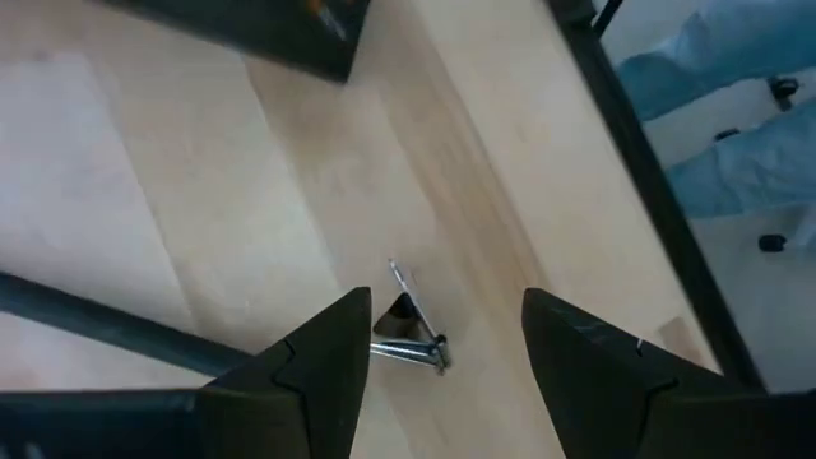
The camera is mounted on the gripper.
Getting the TCP in line with the small black binder clip @ (408, 334) takes 1.1 cm to the left and 2.9 cm down.
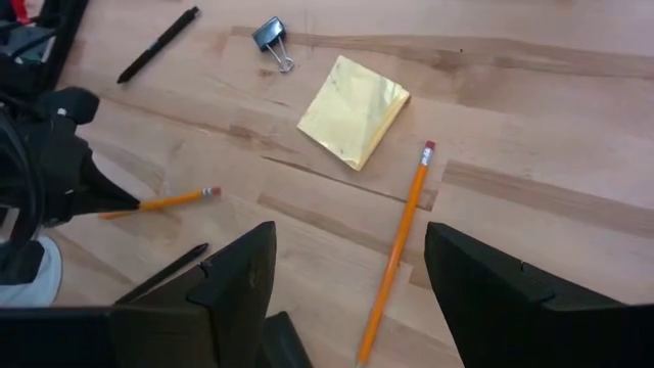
Getting the TCP in line with the small binder clip @ (272, 37) takes 6.4 cm to the left and 7.4 cm up.
